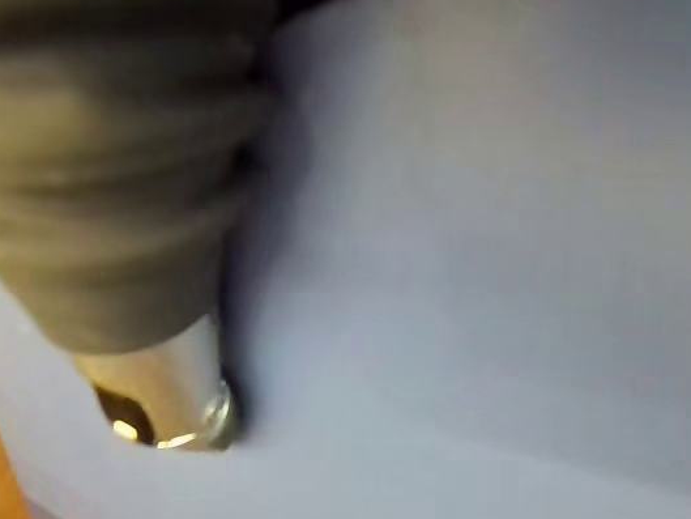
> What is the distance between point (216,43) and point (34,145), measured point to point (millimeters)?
39 mm or so.
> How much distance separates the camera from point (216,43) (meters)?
0.081 m from the camera.
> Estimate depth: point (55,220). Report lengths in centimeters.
Close to 7.3 cm.
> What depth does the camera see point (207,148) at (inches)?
It's 3.2 in away.
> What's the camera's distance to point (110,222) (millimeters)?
Estimated at 74 mm.
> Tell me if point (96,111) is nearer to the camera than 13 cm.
Yep.
